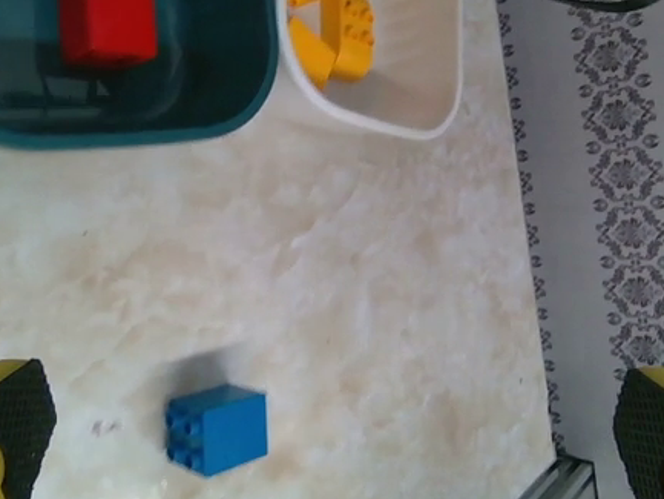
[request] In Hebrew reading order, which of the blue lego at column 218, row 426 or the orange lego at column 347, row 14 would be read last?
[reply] the blue lego
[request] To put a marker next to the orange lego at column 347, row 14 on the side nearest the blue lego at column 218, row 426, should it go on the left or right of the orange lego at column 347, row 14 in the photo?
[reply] left
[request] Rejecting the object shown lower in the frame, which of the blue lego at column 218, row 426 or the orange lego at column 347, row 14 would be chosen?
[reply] the orange lego
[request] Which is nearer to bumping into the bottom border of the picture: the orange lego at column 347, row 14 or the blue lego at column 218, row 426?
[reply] the blue lego
